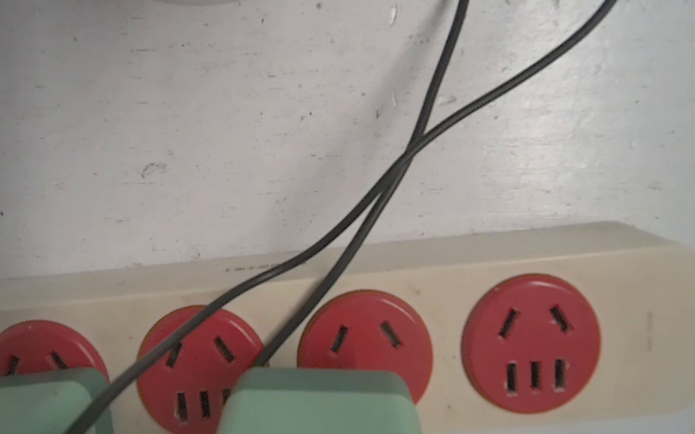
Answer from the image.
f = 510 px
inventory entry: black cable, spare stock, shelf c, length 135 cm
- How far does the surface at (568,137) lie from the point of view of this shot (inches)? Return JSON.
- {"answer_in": 6.7}
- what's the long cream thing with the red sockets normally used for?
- it's used to plug several electrical devices into one power supply.
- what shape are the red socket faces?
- they're round, like flat discs.
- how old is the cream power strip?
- can't tell from the photo
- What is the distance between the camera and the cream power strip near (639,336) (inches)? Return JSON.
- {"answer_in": 6.2}
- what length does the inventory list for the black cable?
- 135 cm
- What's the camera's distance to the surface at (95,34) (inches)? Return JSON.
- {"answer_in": 5.5}
